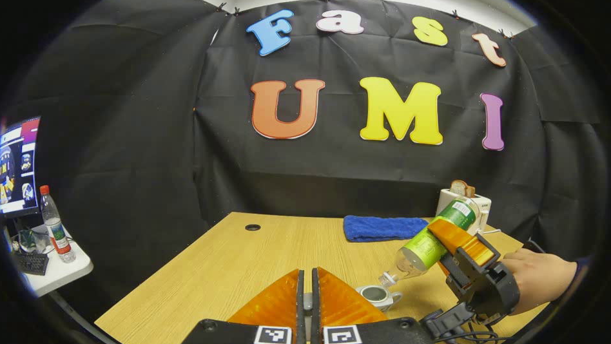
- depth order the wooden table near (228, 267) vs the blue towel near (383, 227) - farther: the blue towel
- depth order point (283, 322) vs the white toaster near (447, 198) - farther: the white toaster near (447, 198)
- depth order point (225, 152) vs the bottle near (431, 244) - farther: point (225, 152)
